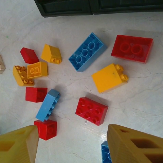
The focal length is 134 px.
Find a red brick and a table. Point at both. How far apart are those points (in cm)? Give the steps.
Red brick: at (91, 110), depth ≈ 22.3 cm
Table: at (153, 102), depth ≈ 18.8 cm
Offset across the image ≈ 8.4 cm
Depth offset = 22.3 − 18.8 = 3.5 cm
Distance = √(offset across the image² + depth offset²) = √(8.4² + 3.5²) = 9.1 cm
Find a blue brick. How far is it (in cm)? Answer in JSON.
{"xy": [48, 105], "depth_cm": 26.5}
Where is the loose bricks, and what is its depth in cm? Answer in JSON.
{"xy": [87, 51], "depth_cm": 23.6}
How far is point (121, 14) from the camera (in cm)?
21.6
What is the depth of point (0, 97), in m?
0.43
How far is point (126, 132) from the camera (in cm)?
7.6
